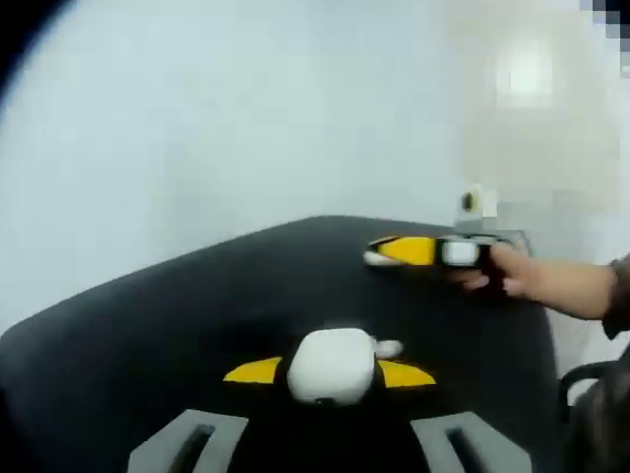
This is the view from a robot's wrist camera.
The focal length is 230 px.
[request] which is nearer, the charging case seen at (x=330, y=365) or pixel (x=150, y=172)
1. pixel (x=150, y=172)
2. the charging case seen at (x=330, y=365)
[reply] 2.
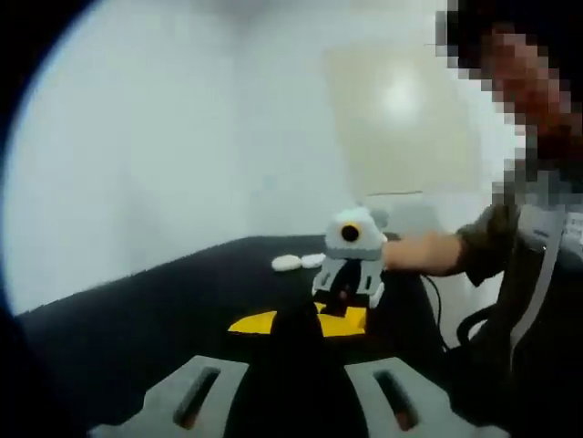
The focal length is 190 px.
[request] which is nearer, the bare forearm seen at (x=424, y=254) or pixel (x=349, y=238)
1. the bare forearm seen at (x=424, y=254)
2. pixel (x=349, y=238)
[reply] 2.
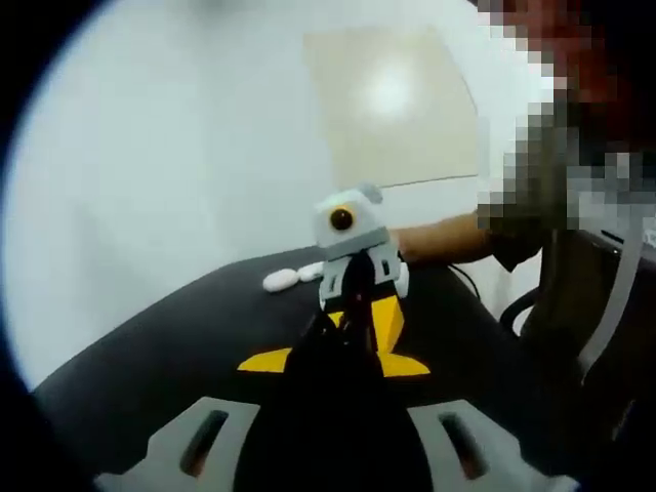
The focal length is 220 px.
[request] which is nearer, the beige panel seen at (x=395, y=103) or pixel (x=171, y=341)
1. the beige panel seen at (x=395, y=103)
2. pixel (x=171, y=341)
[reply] 2.
